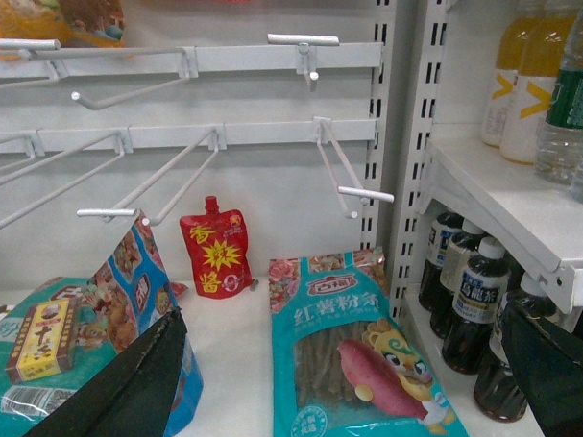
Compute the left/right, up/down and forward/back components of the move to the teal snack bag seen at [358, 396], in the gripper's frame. 5.0 cm to the right, 28.7 cm down and 19.6 cm forward.
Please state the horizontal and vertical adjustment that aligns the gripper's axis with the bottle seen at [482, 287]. 21.8 cm to the right and 22.9 cm down.
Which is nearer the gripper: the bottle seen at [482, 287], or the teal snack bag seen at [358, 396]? The teal snack bag.
